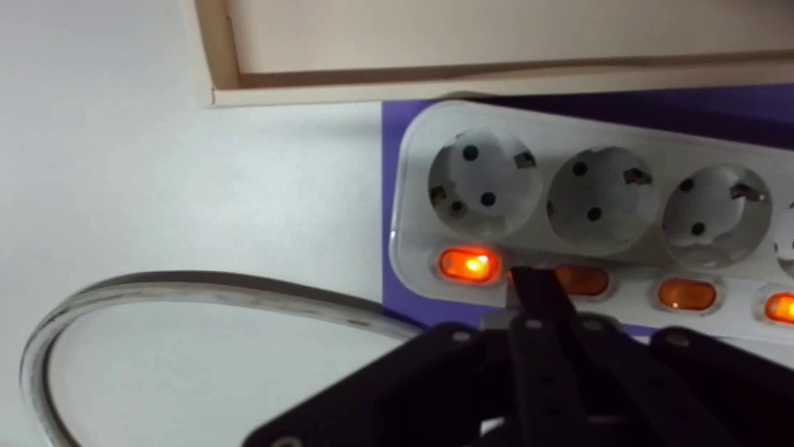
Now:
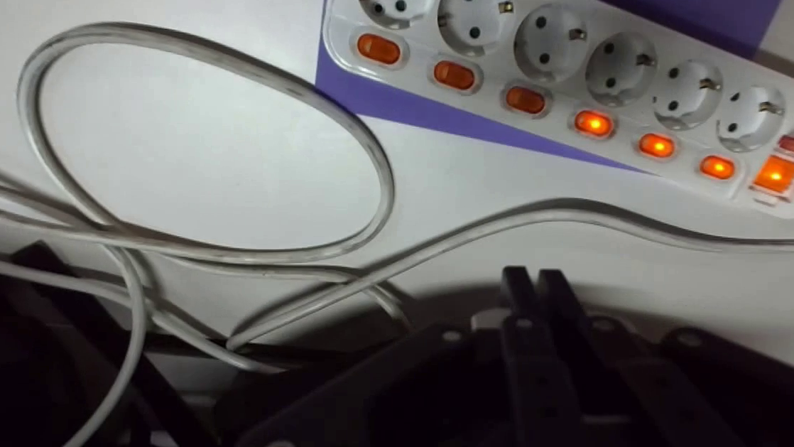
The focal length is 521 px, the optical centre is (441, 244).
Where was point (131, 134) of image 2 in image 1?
[160, 402]
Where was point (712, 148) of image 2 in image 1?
out of view
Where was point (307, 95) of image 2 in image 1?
[374, 324]
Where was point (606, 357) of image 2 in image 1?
on the gripper
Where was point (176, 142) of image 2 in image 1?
[216, 403]
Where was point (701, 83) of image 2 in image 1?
out of view
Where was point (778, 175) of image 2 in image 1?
out of view
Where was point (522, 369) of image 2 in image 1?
on the gripper
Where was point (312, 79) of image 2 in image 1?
[378, 299]
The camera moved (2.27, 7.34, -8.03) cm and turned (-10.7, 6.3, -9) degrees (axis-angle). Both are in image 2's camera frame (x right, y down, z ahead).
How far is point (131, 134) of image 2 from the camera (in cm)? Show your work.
In image 1: (160, 402)
Lens distortion: small
Corrected for the turn = (160, 402) rotated by (10.7, -6.3, 9) degrees = (77, 256)
Parallax in y = 256 - 134 = 122 px
Pixels from centre = 256 - 244 = 12 px
Depth = (focal length * move down - pixels from centre * move ahead) / parallax = (521 * 7.34 - 12 * (-8.03)) / 122 = (3824.14 - (-96.36)) / 122 = 3920.5 / 122 = 32.1 cm
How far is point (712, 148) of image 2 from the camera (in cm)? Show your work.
In image 1: out of view, so can't triangulate
Depth by eye ~ 30.8 cm
